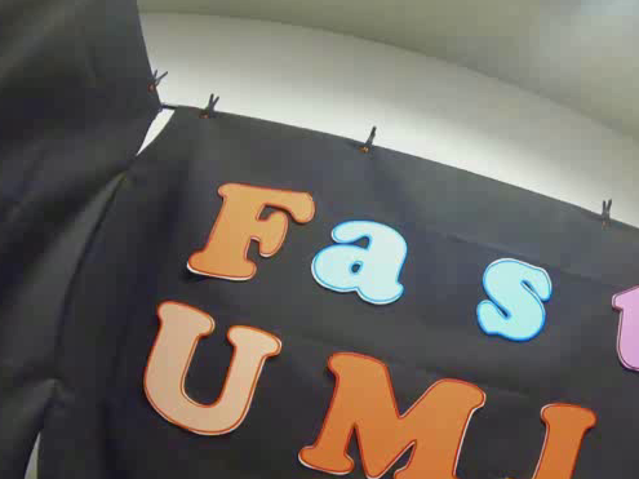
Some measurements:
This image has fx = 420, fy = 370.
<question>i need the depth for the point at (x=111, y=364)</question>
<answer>About 73.4 cm</answer>
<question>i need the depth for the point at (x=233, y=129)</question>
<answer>About 112.4 cm</answer>
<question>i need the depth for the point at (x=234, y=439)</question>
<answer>About 65.6 cm</answer>
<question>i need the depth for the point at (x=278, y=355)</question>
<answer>About 73.5 cm</answer>
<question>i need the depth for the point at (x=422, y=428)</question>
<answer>About 62.8 cm</answer>
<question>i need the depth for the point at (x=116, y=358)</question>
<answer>About 74.1 cm</answer>
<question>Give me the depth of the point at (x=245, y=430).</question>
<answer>About 66.4 cm</answer>
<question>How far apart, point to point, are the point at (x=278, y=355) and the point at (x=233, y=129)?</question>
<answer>About 73.3 cm</answer>
